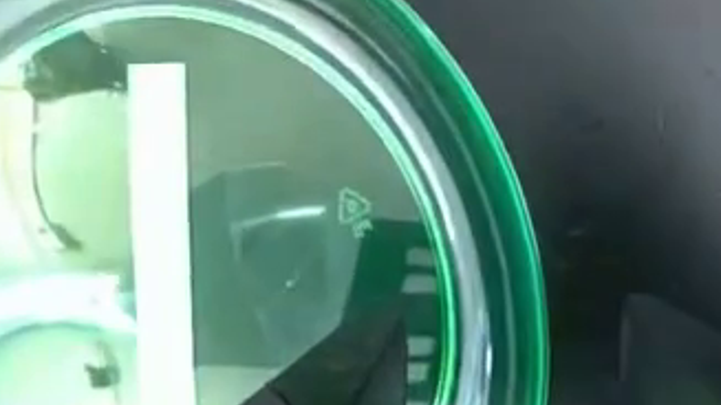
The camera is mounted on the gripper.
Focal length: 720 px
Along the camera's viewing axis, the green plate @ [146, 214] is 14.1 centimeters out.
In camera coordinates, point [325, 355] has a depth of 8.1 centimeters.
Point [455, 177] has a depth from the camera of 12.2 centimeters.
